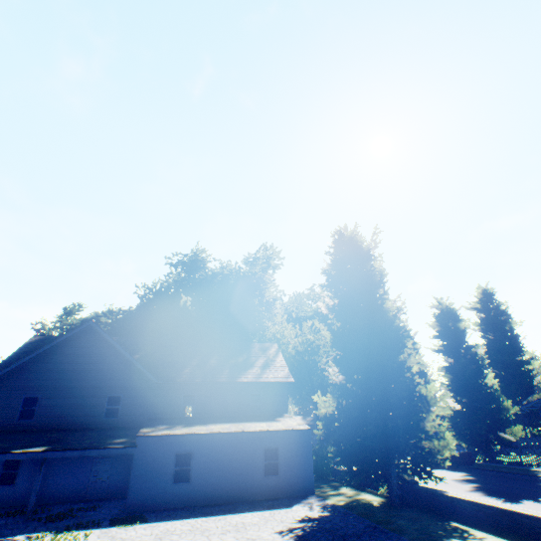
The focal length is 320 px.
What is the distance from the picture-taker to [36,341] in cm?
2709

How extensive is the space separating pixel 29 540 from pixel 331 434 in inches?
510

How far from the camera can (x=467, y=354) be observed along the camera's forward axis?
31.0m

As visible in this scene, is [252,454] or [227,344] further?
[227,344]

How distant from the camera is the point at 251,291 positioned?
42535 mm

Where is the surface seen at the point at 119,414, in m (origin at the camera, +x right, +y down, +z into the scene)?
(-10.33, 10.04, 22.55)

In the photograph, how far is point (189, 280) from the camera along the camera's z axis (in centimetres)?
4848

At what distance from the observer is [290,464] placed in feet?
62.3

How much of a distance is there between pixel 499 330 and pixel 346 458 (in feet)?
163

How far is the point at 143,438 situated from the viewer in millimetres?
17975

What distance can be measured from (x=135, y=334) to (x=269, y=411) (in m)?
21.0

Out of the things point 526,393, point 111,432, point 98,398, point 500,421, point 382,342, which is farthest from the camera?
point 526,393

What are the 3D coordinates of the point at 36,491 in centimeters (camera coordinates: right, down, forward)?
(-1163, 1112, 1652)

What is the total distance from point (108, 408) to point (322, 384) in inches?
1971

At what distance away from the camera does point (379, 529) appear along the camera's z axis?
11.7 metres

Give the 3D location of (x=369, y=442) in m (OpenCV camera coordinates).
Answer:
(4.60, 8.00, 14.48)

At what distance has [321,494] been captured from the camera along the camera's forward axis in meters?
18.3

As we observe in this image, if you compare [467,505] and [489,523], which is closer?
[489,523]

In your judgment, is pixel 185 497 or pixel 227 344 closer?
pixel 185 497

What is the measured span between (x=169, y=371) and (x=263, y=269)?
21043 mm

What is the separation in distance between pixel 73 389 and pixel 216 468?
11.8 metres

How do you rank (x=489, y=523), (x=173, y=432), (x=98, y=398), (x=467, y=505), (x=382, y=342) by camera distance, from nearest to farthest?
(x=489, y=523) → (x=467, y=505) → (x=382, y=342) → (x=173, y=432) → (x=98, y=398)

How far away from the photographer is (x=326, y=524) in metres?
12.7
